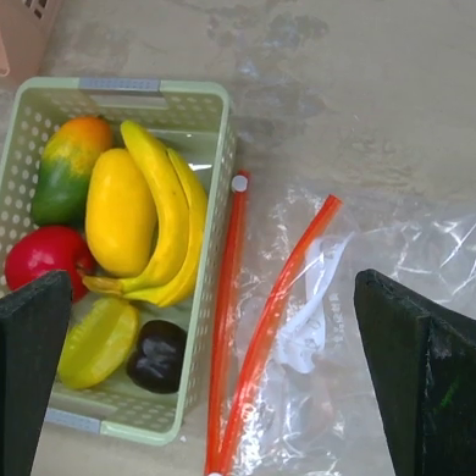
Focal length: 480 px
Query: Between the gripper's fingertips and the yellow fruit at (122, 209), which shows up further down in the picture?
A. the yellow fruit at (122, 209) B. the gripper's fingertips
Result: B
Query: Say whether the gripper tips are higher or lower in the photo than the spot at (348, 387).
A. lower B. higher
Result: B
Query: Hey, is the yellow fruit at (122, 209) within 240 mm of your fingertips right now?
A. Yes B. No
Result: B
